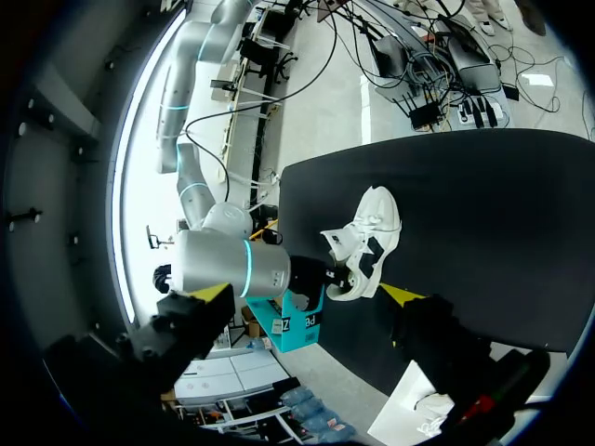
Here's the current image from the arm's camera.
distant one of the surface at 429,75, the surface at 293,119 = the surface at 293,119
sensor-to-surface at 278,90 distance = 294 centimetres
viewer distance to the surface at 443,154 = 31 centimetres
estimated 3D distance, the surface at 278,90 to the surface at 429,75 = 291 centimetres
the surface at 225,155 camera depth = 262 centimetres
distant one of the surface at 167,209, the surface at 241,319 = the surface at 241,319
